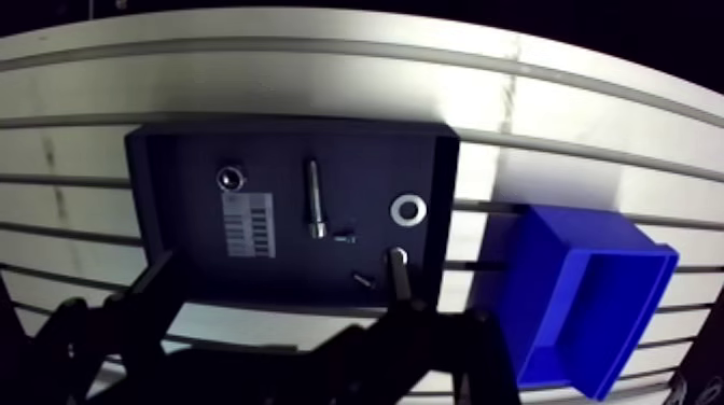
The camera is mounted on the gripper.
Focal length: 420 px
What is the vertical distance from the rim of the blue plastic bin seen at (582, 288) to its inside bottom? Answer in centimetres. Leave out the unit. 7.2
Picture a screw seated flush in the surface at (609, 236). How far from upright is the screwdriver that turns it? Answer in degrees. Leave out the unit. 85
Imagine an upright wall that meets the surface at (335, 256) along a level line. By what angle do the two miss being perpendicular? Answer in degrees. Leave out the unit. 0
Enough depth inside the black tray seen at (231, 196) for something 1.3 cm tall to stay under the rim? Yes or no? Yes
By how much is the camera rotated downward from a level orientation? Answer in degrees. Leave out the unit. 66
